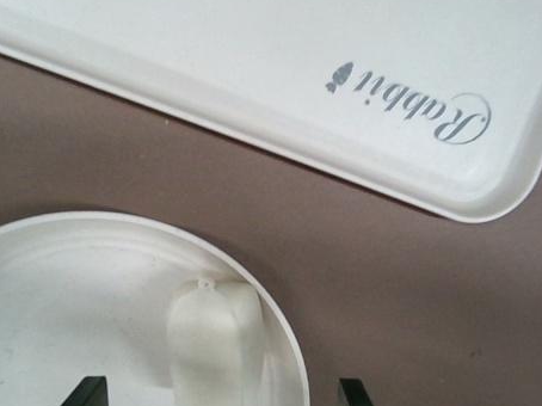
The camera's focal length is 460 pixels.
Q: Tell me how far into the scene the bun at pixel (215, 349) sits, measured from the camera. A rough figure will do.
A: The bun at pixel (215, 349) sits about 19 cm away.
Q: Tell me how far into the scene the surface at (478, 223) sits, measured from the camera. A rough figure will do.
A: The surface at (478, 223) sits about 25 cm away.
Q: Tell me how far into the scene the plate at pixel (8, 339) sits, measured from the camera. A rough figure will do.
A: The plate at pixel (8, 339) sits about 21 cm away.
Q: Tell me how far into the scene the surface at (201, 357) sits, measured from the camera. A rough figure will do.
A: The surface at (201, 357) sits about 19 cm away.
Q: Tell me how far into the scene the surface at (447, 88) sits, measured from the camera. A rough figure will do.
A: The surface at (447, 88) sits about 23 cm away.
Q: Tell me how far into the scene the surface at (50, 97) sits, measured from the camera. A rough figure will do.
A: The surface at (50, 97) sits about 20 cm away.
